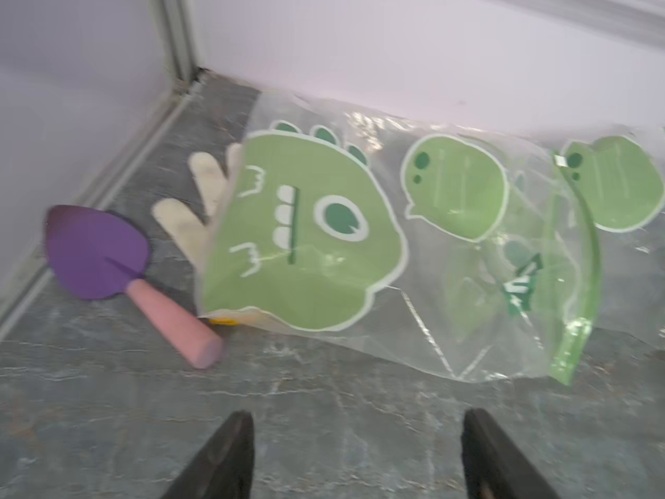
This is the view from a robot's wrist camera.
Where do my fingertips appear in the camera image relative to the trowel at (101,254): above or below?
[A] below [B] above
A
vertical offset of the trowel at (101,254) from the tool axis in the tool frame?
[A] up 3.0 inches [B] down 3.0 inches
B
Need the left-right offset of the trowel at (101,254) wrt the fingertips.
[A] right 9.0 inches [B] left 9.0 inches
B
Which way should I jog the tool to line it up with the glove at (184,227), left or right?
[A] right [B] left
B
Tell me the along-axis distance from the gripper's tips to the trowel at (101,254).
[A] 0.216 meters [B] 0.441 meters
A
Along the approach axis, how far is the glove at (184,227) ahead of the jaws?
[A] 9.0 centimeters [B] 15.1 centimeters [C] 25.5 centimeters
C
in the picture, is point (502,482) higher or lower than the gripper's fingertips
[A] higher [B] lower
B
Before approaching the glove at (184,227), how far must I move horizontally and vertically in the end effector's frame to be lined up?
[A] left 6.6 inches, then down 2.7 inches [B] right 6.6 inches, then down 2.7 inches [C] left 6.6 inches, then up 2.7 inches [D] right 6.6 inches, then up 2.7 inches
A
